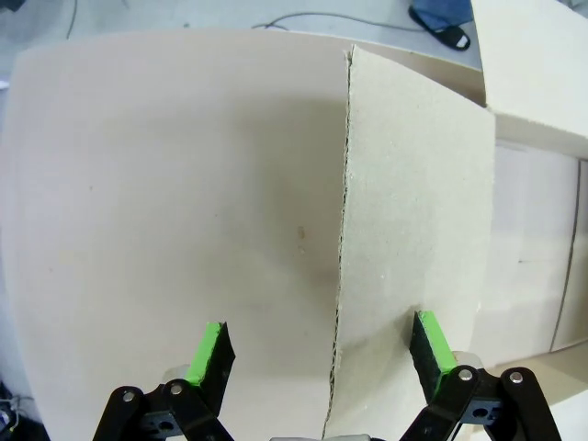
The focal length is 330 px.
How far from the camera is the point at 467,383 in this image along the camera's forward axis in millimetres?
83

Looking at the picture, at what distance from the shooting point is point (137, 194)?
10.43 inches

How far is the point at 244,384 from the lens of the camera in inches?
11.61

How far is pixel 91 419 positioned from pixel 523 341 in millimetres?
518

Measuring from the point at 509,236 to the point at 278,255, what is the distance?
232 millimetres

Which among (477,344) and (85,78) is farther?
(477,344)

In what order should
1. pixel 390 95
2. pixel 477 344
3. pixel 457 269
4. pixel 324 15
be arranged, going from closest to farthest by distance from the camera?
pixel 390 95 < pixel 457 269 < pixel 477 344 < pixel 324 15

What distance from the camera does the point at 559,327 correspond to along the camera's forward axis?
0.313 meters

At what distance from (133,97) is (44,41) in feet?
4.580

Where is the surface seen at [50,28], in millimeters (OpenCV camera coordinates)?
(-1077, -873, 991)

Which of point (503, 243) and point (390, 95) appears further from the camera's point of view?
point (503, 243)

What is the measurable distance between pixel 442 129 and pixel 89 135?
0.280 m

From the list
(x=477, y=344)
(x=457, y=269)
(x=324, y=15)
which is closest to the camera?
(x=457, y=269)

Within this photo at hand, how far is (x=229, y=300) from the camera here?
282mm

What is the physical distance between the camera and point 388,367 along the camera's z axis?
0.141m

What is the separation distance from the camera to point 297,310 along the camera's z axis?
0.287m

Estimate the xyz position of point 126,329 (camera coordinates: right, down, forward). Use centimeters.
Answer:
(-16.0, 9.9, 28.1)

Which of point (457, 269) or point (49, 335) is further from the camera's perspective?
point (49, 335)

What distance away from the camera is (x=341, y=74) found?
26.2 centimetres

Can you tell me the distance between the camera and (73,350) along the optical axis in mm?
281

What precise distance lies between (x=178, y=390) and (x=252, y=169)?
0.203m

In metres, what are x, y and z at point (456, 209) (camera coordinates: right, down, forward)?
(0.080, -0.008, 0.150)

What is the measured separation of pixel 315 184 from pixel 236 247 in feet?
0.277
